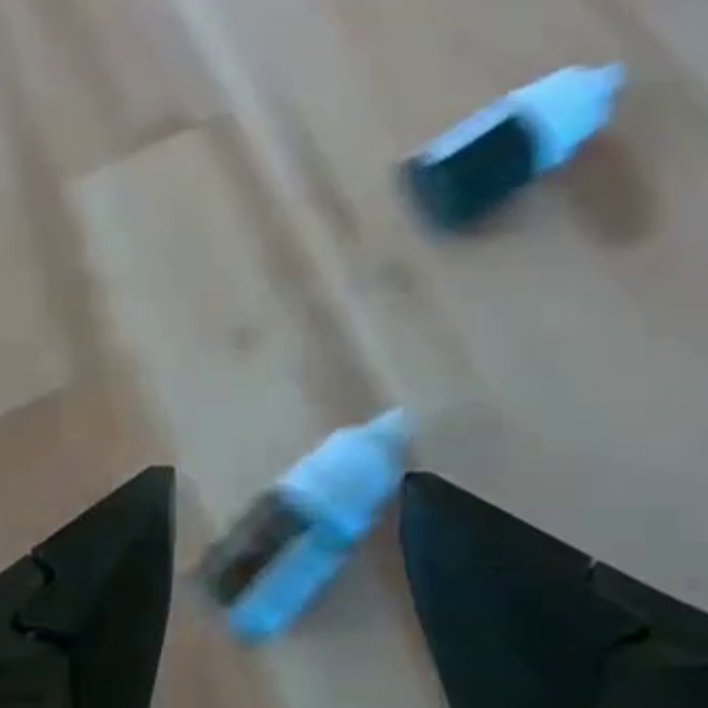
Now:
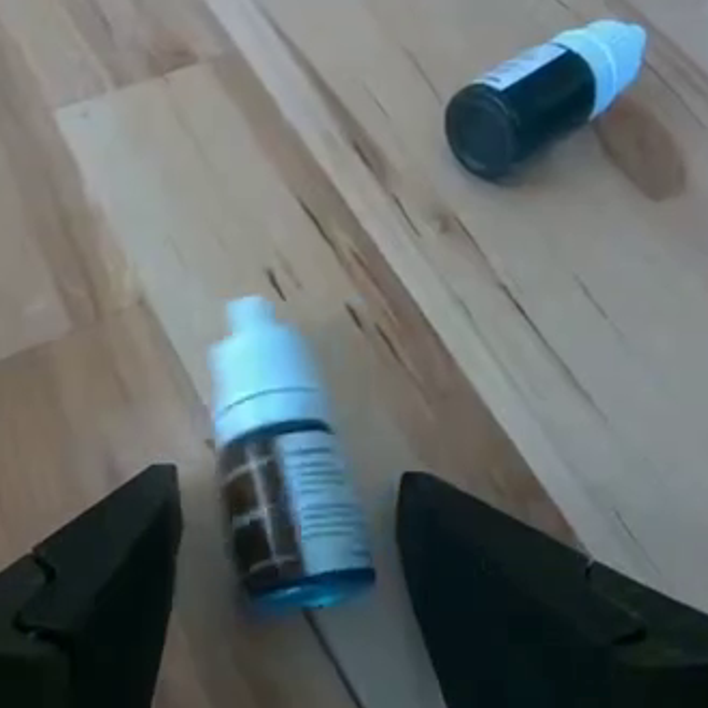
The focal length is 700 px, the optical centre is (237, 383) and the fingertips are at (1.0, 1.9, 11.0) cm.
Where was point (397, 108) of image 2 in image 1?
[377, 161]
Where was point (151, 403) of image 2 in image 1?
[139, 443]
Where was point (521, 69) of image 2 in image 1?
[462, 140]
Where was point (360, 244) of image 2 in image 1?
[322, 300]
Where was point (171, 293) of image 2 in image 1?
[159, 351]
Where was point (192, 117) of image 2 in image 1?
[185, 186]
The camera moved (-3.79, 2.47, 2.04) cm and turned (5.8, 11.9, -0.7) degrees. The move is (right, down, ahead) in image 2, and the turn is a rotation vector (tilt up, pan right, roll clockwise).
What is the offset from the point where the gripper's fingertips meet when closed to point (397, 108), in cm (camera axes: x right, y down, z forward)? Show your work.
Same point in image 1: (377, 161)
Lens distortion: small
Corrected for the turn = (377, 161) rotated by (-5.8, -11.9, 0.7) degrees = (230, 241)
Parallax in x = 230 - 397 = -167 px
Pixels from centre = 230 - 237 = -7 px
Depth = (focal length × move right - pixels from centre × move ahead) / parallax = (700 × (-3.79) - (-7) × 2.04) / (-167) = (-2653 - (-14.28)) / (-167) = -2638.72 / (-167) = 15.8 cm
Right of the camera = (x - centre x) × depth / focal length = (397 - 237) × 15.8 / 700 = 3.6 cm
Down from the camera = (y - centre y) × depth / focal length = (108 - 383) × 15.8 / 700 = -6.2 cm
From the fingertips = (right, down, depth) - fingertips = (3.6, -6.2, 15.8) - (1.0, 1.9, 11.0) = (2.6, -8.1, 4.8) cm
If I closed now, would that point be between the fingertips? no
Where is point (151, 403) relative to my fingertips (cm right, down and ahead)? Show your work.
Same point in image 1: (139, 443)
Lens distortion: small
Corrected for the turn = (139, 443) rotated by (-5.8, -11.9, 0.7) degrees = (-20, 518)
Parallax in x = -20 - 151 = -171 px
Pixels from centre = -20 - 237 = -257 px
Depth = (focal length × move right - pixels from centre × move ahead) / parallax = (700 × (-3.79) - (-257) × 2.04) / (-171) = (-2653 - (-524.28)) / (-171) = -2128.72 / (-171) = 12.4 cm
Right of the camera = (x - centre x) × depth / focal length = (151 - 237) × 12.4 / 700 = -1.5 cm
Down from the camera = (y - centre y) × depth / focal length = (403 - 383) × 12.4 / 700 = 0.4 cm
From the fingertips = (right, down, depth) - fingertips = (-1.5, 0.4, 12.4) - (1.0, 1.9, 11.0) = (-2.5, -1.5, 1.4) cm
If I closed now, would that point be between the fingertips? no
